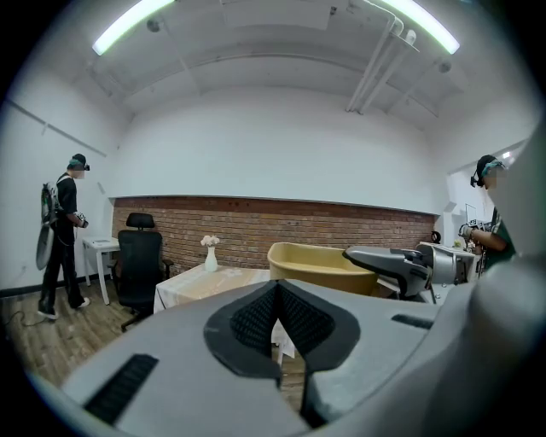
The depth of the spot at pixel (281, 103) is 1.36 metres.
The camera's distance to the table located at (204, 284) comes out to 0.73 metres.
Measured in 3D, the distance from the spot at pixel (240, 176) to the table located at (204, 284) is 1.03 metres.
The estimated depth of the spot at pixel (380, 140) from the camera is 1.33 metres.
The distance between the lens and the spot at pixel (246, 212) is 1.38 metres.
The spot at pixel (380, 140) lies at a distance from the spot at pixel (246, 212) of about 2.05 metres.
